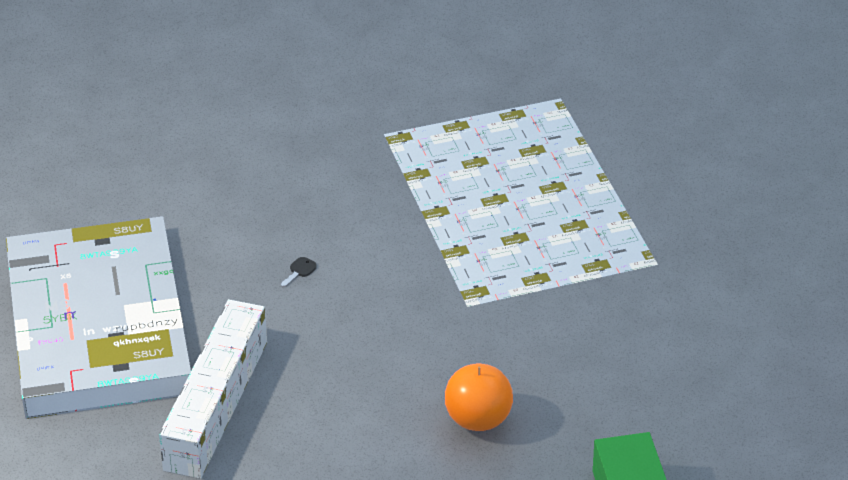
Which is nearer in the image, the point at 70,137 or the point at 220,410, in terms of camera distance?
the point at 220,410

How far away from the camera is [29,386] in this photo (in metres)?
2.308

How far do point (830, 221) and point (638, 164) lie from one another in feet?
0.725

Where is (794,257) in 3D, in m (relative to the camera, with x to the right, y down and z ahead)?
(0.389, 0.018, 2.486)

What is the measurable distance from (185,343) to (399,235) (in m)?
0.288

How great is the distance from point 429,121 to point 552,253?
259mm

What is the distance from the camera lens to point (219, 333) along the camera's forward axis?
233.1cm

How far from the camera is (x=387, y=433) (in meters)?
2.298

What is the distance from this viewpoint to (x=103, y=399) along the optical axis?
2.321 meters

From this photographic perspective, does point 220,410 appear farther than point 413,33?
No

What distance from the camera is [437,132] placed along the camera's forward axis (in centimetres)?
264.7

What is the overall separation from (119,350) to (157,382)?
56 millimetres

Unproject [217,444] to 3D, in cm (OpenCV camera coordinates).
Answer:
(-19.9, 19.7, 228.6)

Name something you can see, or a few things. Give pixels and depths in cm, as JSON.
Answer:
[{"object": "box", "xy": [213, 389], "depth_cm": 227.2}]

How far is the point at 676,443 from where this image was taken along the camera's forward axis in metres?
2.285

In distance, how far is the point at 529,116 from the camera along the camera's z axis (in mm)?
2667

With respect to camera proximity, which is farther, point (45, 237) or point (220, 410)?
point (45, 237)

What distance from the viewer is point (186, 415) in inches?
88.44
